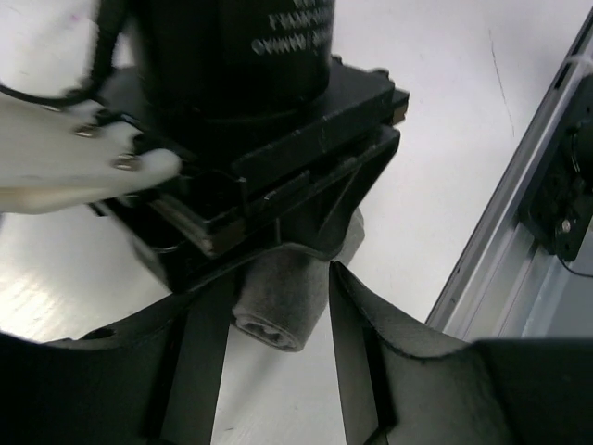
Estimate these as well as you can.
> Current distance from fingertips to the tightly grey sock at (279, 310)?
about 0.033 metres
